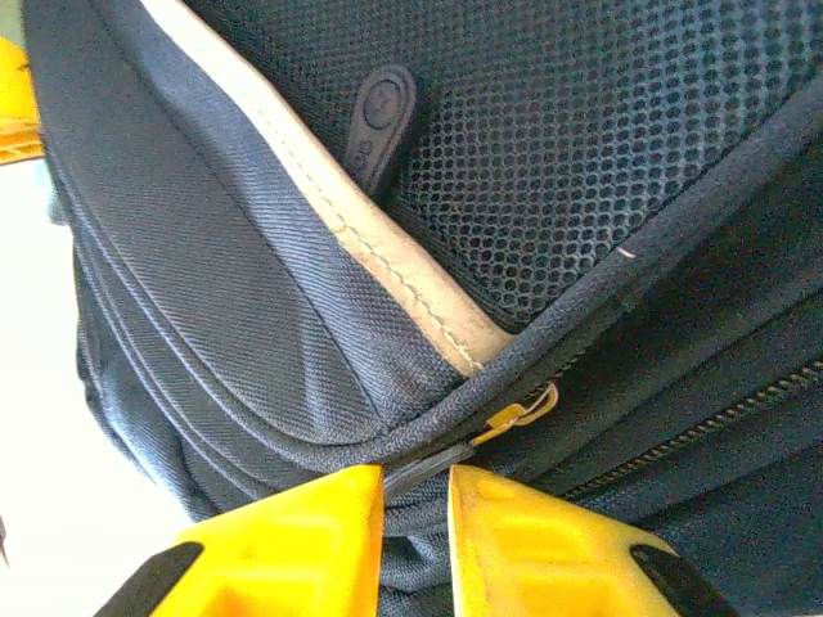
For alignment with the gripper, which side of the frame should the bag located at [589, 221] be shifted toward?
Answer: left
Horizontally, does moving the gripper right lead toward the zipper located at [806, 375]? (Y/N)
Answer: Y
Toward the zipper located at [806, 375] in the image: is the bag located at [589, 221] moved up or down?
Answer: down
